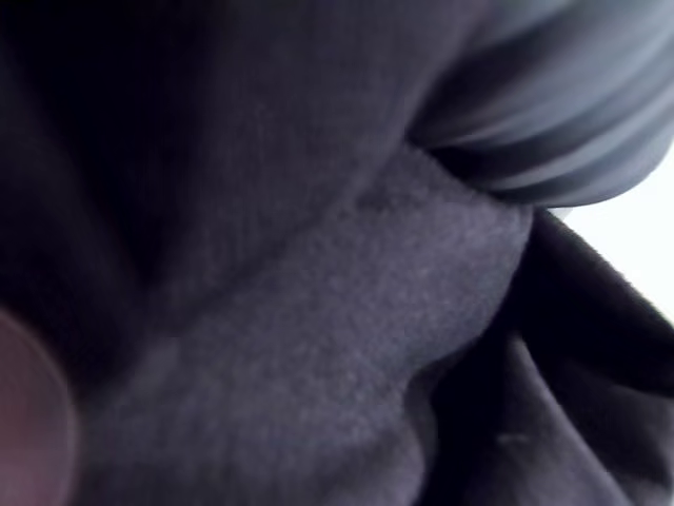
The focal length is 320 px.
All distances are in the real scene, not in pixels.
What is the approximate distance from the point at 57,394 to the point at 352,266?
0.04 meters

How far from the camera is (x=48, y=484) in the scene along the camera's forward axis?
0.05 m

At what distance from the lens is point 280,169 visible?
0.05m

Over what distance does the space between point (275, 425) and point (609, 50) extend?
7.2cm

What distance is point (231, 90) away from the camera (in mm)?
42

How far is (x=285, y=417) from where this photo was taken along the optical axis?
47 mm

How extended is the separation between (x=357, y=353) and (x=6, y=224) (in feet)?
0.16

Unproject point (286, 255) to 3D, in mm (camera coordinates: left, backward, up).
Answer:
(9, -51, 1)

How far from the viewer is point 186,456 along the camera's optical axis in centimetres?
4.1

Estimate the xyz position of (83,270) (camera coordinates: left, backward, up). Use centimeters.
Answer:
(3.5, -4.3, -0.1)

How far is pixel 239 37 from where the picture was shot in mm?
39

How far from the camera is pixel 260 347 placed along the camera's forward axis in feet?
0.16

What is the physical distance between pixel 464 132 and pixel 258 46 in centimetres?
3.4

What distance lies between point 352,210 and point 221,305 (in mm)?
26

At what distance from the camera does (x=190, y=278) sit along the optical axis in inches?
1.86

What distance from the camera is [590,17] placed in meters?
0.06

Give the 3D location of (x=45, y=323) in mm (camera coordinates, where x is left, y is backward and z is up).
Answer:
(39, -41, -8)

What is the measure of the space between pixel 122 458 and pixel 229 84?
1.90 inches
